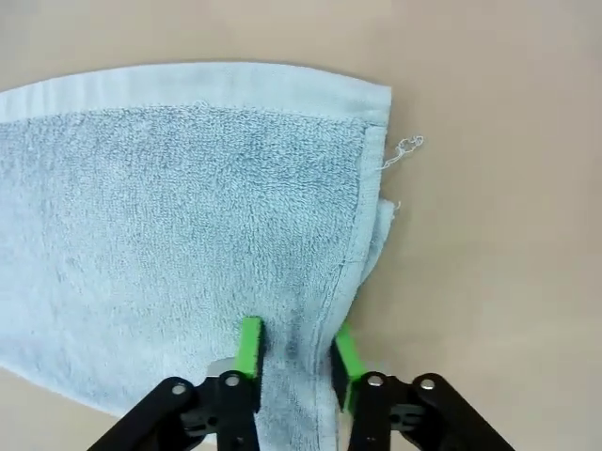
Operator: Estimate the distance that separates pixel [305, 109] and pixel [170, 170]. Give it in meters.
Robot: 0.061 m.
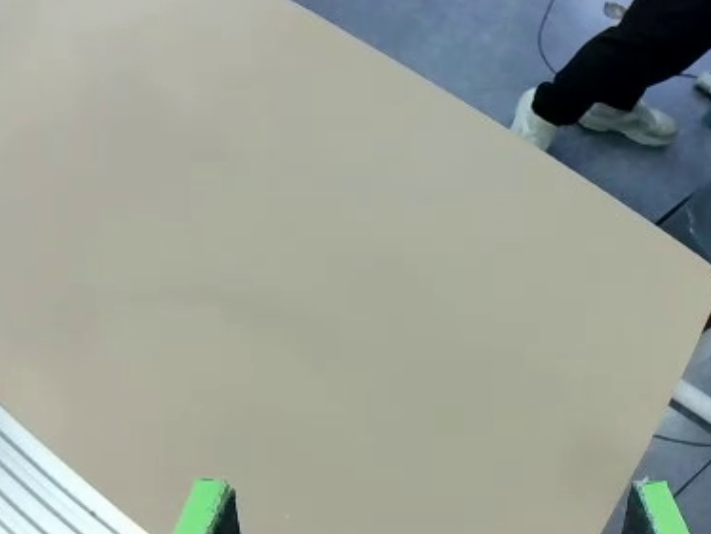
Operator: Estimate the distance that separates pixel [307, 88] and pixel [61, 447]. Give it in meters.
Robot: 0.491 m.
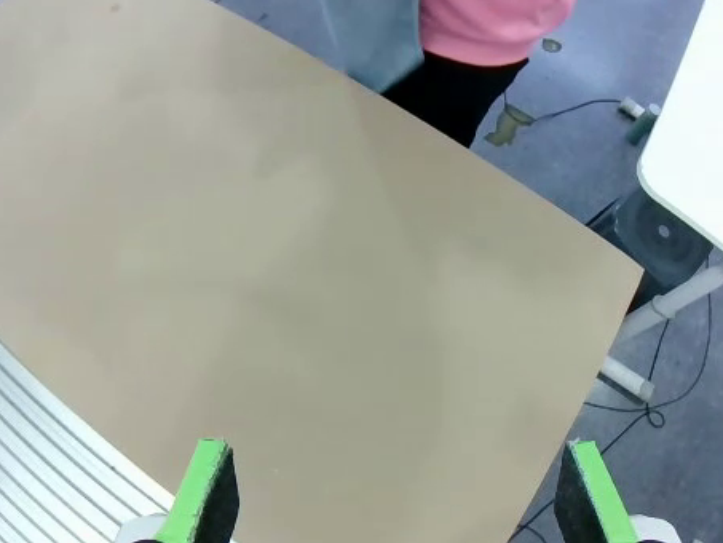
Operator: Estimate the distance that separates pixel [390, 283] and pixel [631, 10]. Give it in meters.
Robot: 2.268 m.
